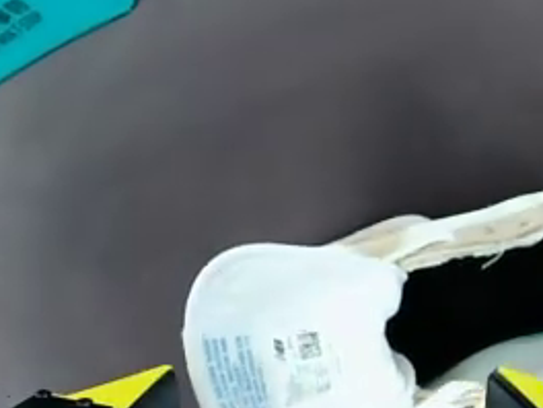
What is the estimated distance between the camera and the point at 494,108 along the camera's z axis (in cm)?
25.3

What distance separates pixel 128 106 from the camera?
35.4 cm

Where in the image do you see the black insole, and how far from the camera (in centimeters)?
(525, 293), 19.8 centimeters

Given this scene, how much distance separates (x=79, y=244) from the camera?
1.138 ft

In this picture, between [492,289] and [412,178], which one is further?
[412,178]

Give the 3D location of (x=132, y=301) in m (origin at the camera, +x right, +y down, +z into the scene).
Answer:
(-0.108, 0.074, 0.318)

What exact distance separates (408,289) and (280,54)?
7.58 inches

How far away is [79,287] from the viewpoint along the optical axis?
0.34m

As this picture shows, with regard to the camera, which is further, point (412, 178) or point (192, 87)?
point (192, 87)

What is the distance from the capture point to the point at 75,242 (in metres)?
0.35

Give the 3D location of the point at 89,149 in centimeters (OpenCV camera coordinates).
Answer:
(-16.2, -4.8, 36.1)

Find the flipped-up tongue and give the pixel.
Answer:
[268, 361]

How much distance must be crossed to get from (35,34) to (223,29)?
210mm

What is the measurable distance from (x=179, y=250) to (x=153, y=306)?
47 mm

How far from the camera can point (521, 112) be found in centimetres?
24.6

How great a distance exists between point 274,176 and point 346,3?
0.14 metres

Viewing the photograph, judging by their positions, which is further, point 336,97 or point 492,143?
point 336,97

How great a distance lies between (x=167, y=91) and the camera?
342mm

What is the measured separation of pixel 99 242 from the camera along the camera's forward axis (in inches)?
13.35
